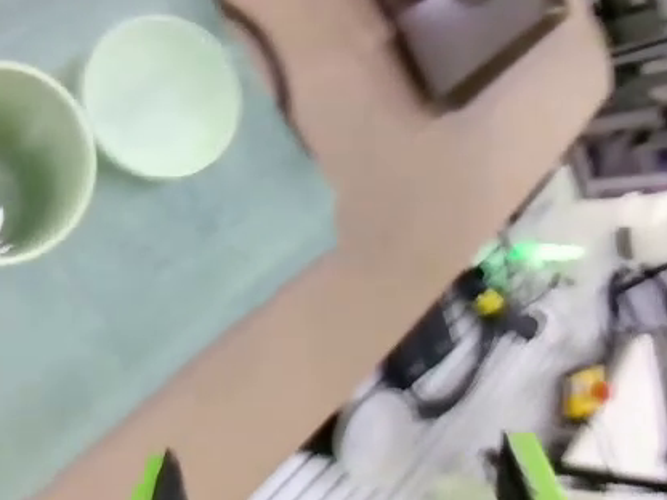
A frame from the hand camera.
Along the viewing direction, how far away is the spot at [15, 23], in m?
Approximately 0.346 metres

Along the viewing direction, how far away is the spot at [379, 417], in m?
Approximately 0.698 metres

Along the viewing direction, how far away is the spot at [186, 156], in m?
Approximately 0.387 metres

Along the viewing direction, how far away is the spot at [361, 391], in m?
Approximately 0.735 metres

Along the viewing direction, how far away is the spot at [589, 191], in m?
Approximately 2.632 metres

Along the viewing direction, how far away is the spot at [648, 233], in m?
Approximately 0.816 metres

